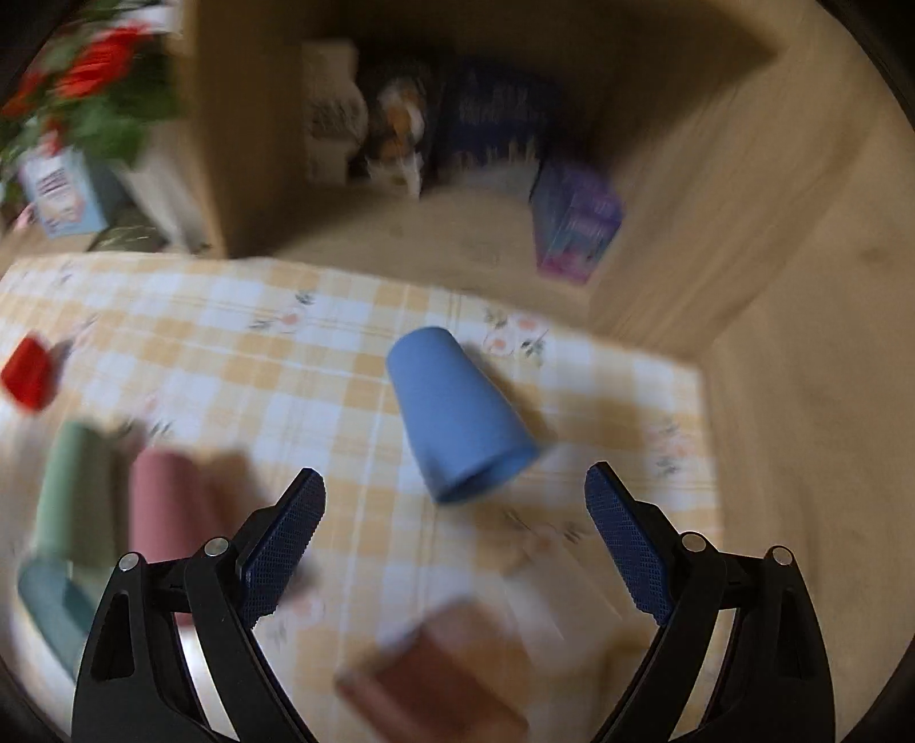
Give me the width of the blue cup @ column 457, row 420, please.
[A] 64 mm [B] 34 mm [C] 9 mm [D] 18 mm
[A]

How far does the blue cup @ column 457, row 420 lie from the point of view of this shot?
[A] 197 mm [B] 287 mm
[A]

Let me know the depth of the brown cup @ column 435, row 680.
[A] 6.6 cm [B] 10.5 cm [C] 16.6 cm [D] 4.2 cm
[C]

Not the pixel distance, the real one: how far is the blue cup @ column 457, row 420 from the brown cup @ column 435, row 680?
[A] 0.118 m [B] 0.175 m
[B]

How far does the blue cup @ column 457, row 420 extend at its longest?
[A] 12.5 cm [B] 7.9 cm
[A]

